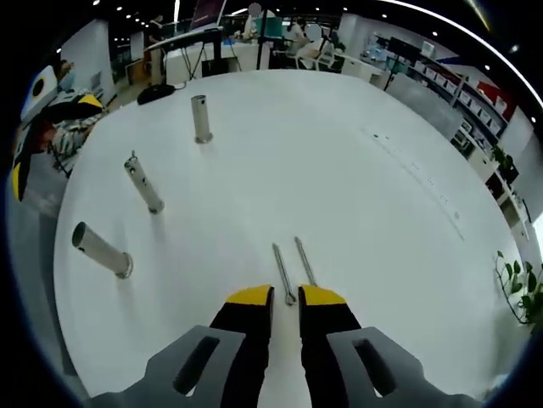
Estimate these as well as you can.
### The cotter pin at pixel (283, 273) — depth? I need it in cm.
13.6 centimetres.

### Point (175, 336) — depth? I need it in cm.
9.3 centimetres.

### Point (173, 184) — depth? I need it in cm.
17.3 centimetres.

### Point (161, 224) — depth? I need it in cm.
14.5 centimetres.

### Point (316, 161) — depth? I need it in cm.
21.9 centimetres.

